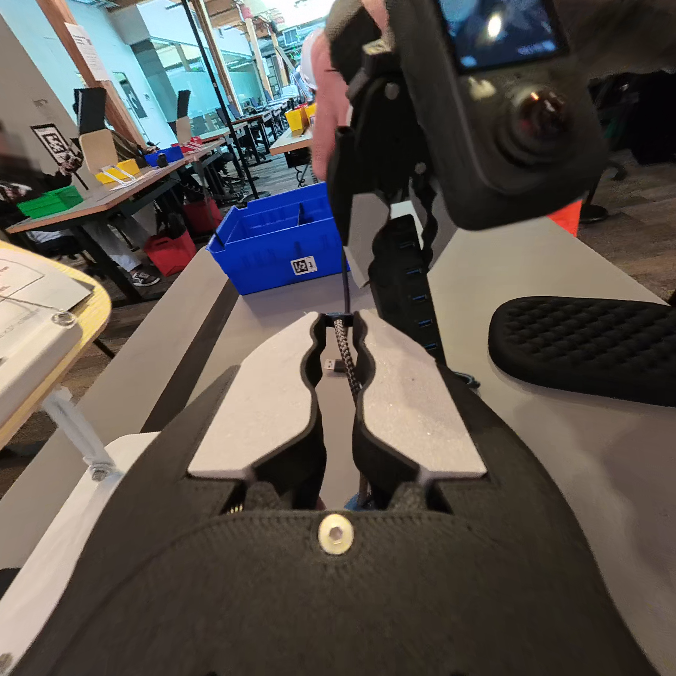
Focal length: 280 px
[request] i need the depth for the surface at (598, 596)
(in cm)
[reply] About 4.5 cm.
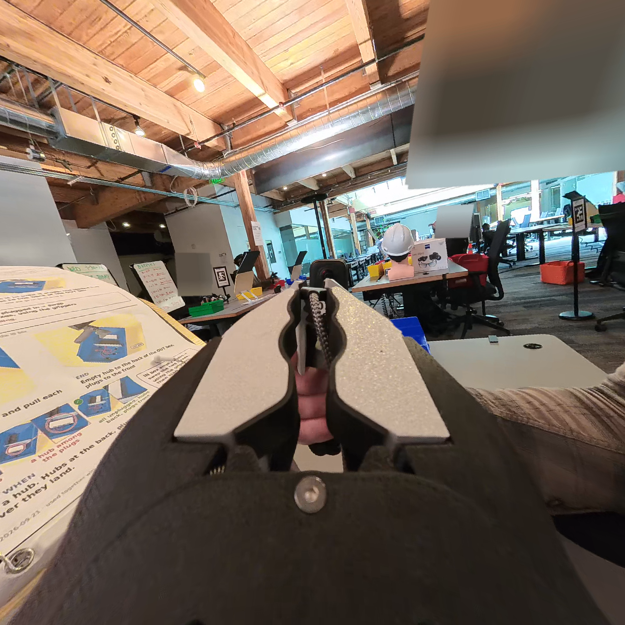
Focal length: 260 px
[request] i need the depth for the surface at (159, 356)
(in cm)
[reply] About 33.6 cm.
